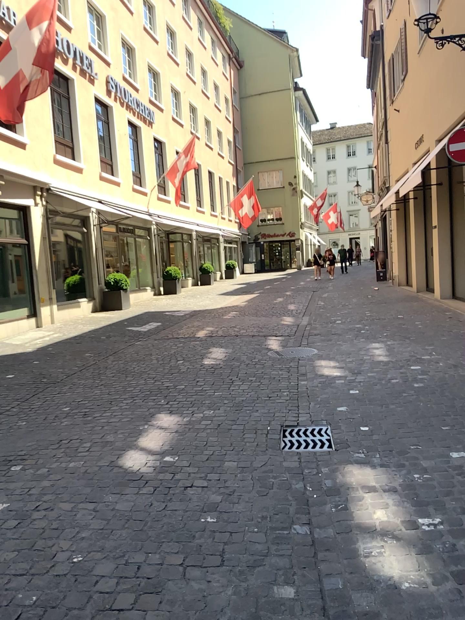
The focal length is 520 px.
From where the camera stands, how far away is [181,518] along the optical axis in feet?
8.79

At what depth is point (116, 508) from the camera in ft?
9.25

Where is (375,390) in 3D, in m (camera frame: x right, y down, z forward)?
(1.34, 0.77, 4.87)

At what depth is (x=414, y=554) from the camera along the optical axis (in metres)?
2.25

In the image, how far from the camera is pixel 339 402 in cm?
464

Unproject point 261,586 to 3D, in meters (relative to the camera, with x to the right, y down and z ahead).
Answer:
(0.11, 1.13, 2.11)

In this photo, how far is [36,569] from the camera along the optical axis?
228 centimetres

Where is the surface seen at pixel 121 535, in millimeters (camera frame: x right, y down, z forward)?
(-551, 1114, 2537)

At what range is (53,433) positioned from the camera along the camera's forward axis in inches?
164

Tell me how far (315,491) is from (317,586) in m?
0.86

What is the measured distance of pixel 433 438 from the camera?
11.8ft

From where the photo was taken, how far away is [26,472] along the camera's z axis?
3.42m

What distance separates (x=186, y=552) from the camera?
2.37 metres

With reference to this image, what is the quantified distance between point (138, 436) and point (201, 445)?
566 mm

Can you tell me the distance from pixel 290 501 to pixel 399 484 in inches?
25.4
